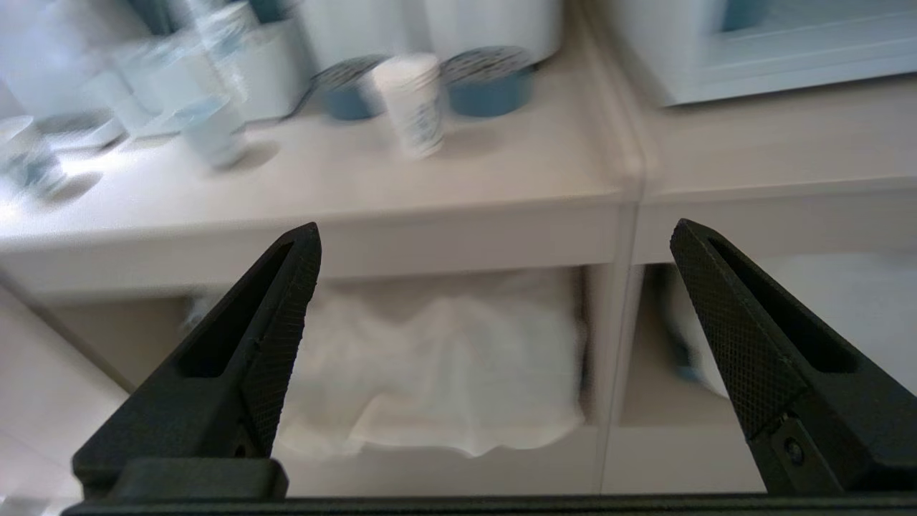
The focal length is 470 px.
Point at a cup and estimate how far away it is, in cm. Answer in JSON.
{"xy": [208, 119], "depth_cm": 57.7}
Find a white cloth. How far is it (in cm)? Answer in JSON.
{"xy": [438, 359], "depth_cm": 79.8}
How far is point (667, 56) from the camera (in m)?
0.538
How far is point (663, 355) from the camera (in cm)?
86.6
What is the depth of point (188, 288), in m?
0.617
